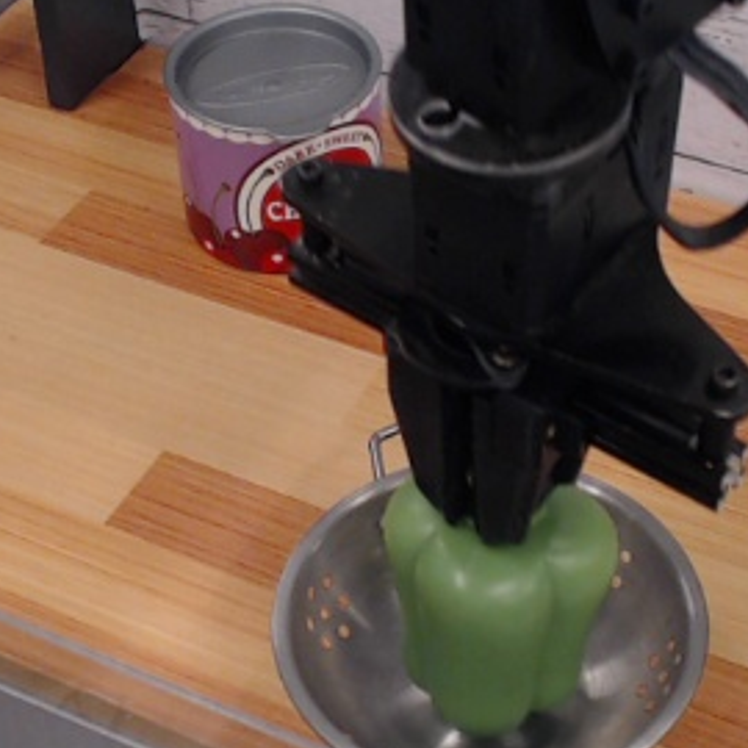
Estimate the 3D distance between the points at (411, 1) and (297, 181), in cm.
7.0
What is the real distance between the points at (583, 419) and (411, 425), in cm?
3.9
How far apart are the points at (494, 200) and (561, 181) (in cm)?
1.2
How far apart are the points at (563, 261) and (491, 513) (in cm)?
7.1
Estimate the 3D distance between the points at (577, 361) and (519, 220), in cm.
3.1
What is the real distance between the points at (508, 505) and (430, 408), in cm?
2.6
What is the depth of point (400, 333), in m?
0.320
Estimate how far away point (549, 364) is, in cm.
30.9
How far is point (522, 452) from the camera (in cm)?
31.7
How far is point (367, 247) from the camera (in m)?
0.314
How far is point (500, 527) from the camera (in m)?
0.344
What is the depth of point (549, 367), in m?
0.309
